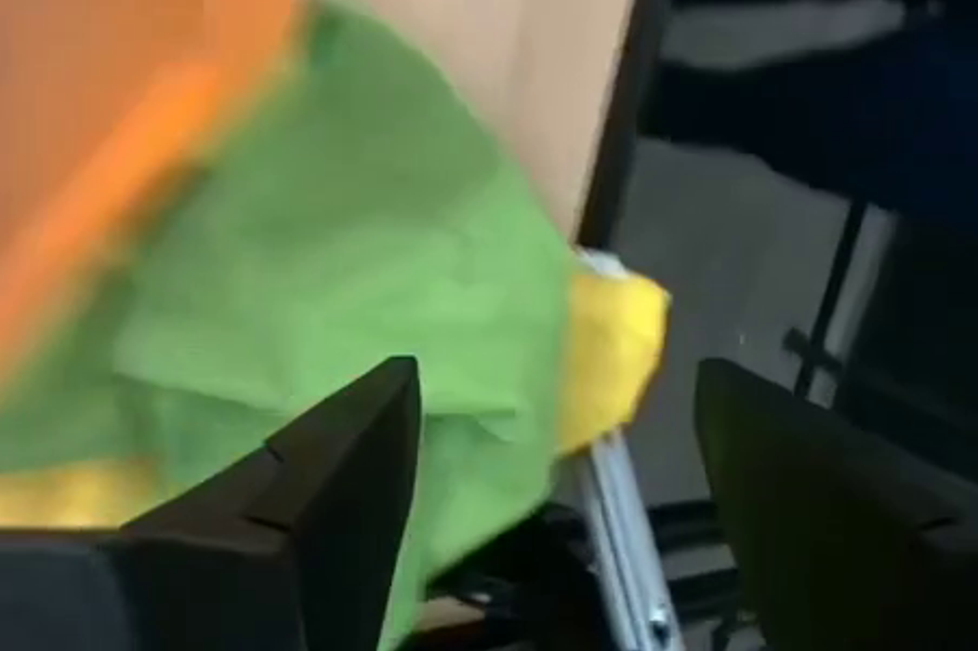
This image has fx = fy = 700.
Aligning the claw with the orange basket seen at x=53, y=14 in the gripper's frame takes 5.7in left and 2.3in up.
The green towel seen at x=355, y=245 lies roughly 5.3in from the fingertips.
